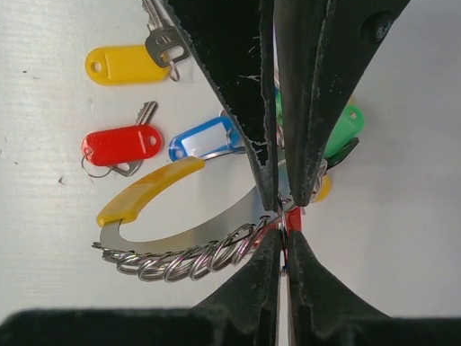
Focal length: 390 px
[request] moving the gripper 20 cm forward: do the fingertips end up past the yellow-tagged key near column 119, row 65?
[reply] Yes.
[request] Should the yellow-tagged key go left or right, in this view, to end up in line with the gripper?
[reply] Right.
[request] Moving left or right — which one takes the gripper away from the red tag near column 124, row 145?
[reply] Right.
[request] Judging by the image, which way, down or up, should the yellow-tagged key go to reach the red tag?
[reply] Down.
